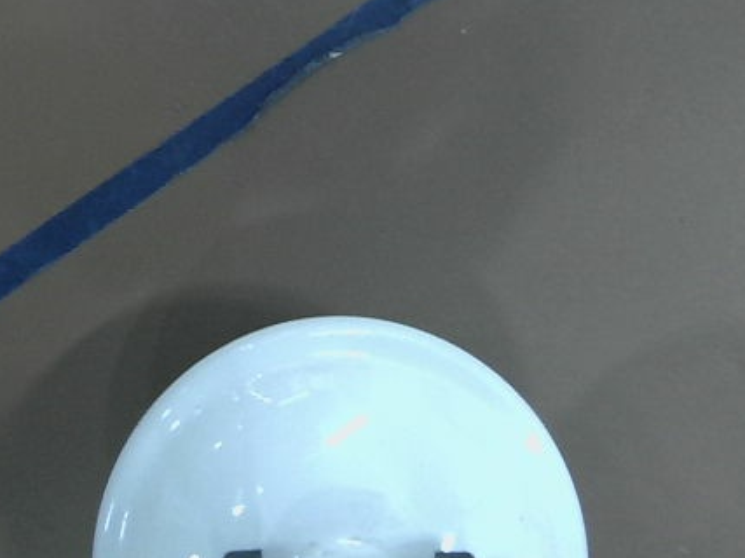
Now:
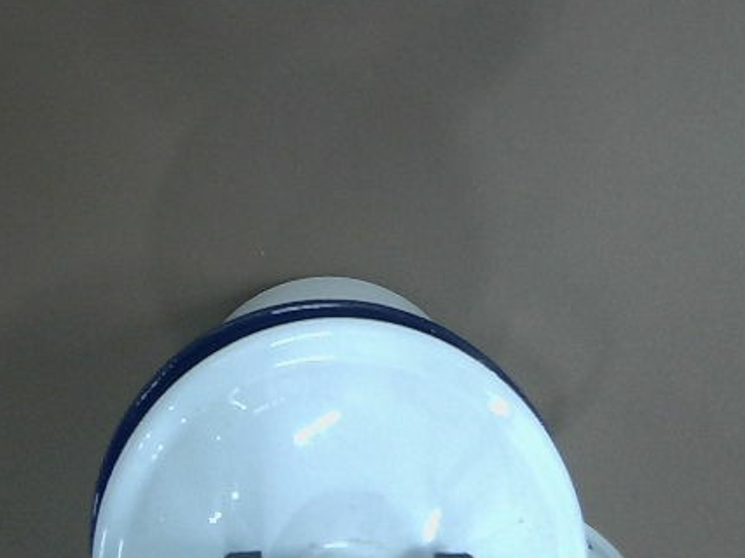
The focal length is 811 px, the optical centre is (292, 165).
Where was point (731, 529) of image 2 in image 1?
out of view
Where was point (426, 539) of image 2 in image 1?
out of view
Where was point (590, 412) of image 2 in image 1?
out of view
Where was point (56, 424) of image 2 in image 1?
out of view
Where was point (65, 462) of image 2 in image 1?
out of view
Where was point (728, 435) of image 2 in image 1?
out of view
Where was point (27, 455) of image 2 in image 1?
out of view
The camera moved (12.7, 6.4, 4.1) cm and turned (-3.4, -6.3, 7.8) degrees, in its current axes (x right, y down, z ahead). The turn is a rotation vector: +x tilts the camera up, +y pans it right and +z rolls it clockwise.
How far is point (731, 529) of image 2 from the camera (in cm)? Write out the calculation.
Match in image 1: out of view, so can't triangulate
Estimated depth ≈ 27.1 cm
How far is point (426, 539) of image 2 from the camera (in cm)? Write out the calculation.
Match in image 1: out of view, so can't triangulate
Estimated depth ≈ 15.9 cm
